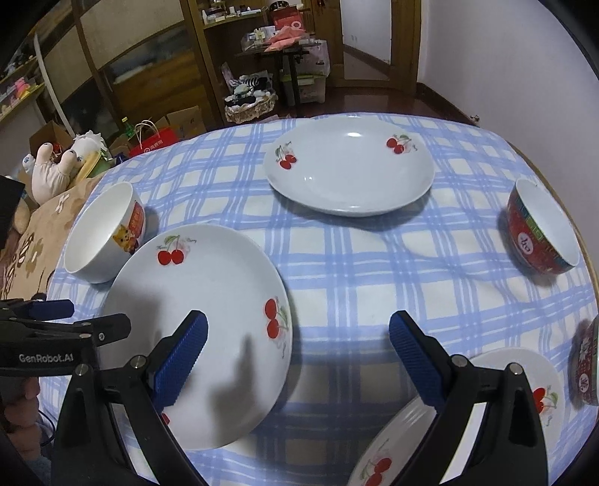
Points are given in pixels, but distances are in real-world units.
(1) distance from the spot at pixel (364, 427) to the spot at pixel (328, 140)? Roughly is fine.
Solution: Between the spot at pixel (364, 427) and the spot at pixel (328, 140), the distance is 32 centimetres.
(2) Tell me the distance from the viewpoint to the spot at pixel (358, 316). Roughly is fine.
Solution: The estimated depth of the spot at pixel (358, 316) from the camera is 15 centimetres.
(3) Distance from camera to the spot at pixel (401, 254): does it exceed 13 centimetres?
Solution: yep
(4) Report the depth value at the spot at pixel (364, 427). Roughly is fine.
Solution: The camera sees the spot at pixel (364, 427) at a depth of 12 centimetres.
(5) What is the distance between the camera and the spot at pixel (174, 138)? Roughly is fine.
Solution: Measured from the camera, the spot at pixel (174, 138) is 82 centimetres away.
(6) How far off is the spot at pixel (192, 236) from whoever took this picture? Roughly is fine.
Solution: Relative to the camera, the spot at pixel (192, 236) sits at a depth of 20 centimetres.
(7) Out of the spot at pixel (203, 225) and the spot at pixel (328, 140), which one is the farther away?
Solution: Of the spot at pixel (203, 225) and the spot at pixel (328, 140), the one farther from the camera is the spot at pixel (328, 140).
